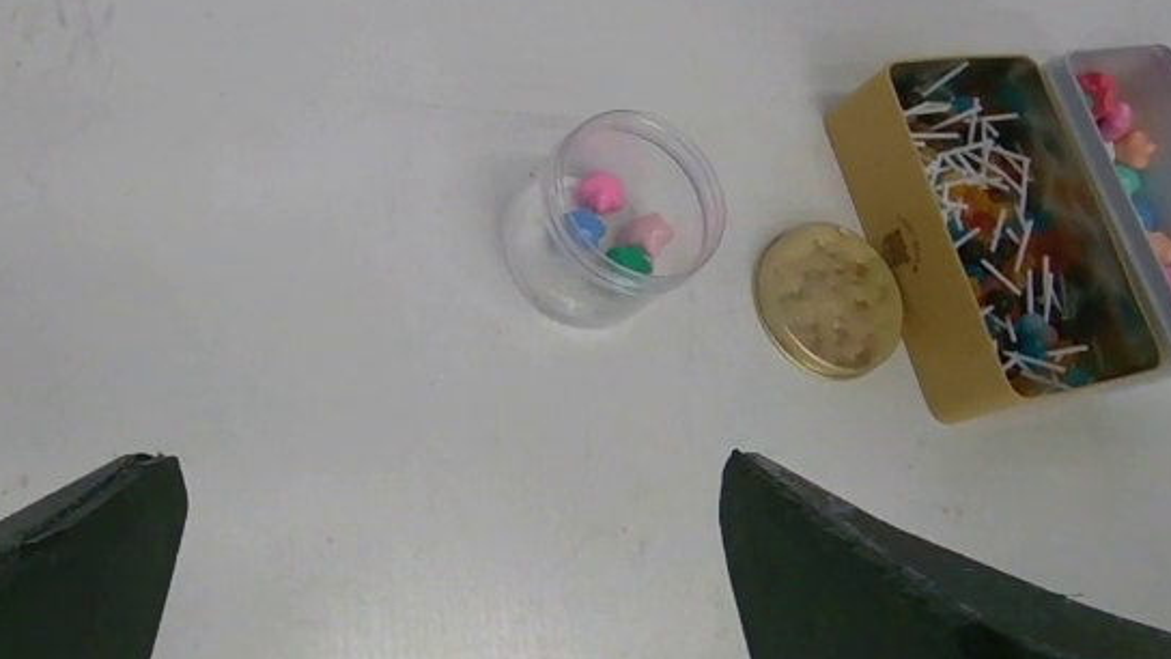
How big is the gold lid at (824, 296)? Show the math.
Real size ~ 8.2 cm
Edges: (782, 235), (874, 367)
Apparent size = sqrt((874 - 782)**2 + (367 - 235)**2) = 161 px
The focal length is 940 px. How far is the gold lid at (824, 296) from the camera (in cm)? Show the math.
Depth = focal length * real size / apparent size = 940 * 8.2 / 161 = 47.9 cm
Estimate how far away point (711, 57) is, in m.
0.519
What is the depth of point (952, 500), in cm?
47.8
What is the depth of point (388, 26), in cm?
46.4
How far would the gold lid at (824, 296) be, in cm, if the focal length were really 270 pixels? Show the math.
Depth = focal length * real size / apparent size = 270 * 8.2 / 161 = 13.8 cm
